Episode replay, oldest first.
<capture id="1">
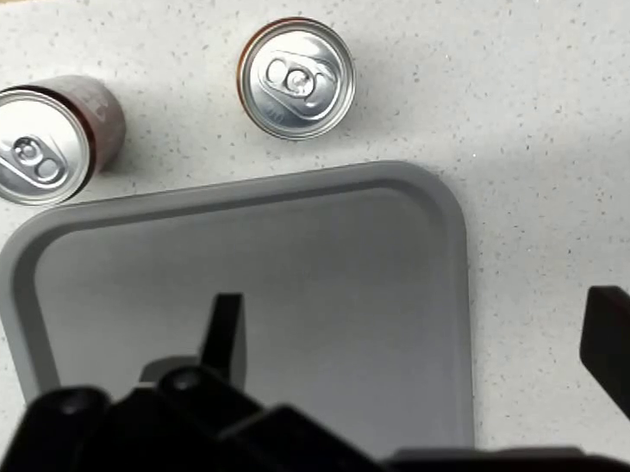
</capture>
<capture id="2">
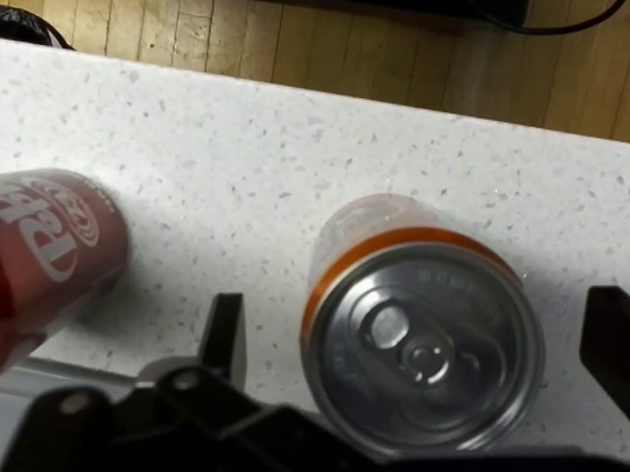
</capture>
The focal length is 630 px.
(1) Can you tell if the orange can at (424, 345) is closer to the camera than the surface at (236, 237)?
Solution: yes
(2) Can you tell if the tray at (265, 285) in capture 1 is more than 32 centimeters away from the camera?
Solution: yes
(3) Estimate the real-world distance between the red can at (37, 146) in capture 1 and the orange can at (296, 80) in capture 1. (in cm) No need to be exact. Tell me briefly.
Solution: Around 12 centimeters, point to point.
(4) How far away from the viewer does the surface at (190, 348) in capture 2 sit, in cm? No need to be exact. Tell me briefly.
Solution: About 26 centimeters.
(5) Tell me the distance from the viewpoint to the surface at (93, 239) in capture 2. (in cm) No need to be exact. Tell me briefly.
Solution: Roughly 21 centimeters.
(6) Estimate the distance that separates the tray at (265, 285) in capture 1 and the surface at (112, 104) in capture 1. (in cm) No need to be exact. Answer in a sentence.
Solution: The distance is about 15 centimeters.
